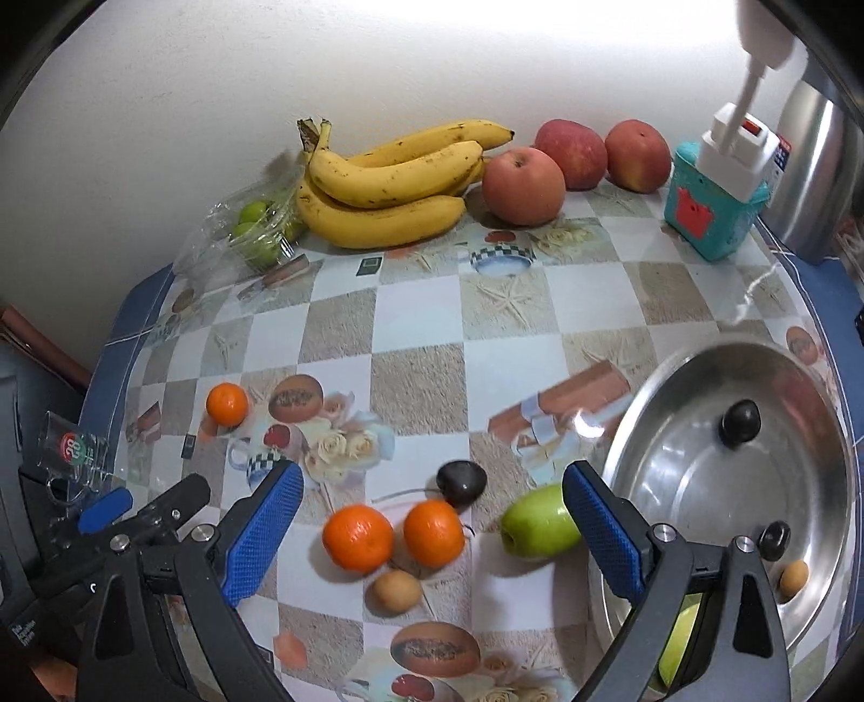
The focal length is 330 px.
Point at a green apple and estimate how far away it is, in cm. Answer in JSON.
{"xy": [535, 527], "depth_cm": 13.7}
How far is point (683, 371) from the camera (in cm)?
15.1
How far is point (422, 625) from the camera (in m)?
0.152
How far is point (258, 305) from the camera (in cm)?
29.7
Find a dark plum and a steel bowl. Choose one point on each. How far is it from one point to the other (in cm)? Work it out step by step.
Dark plum: at (461, 483), depth ≈ 16.8 cm
Steel bowl: at (675, 400), depth ≈ 15.8 cm
Gap in the image plane ≈ 13.6 cm
Depth gap = 16.8 - 15.8 = 1.0 cm
Total distance = sqrt(gap in the image plane^2 + depth gap^2) = sqrt(13.6^2 + 1.0^2) = 13.6 cm
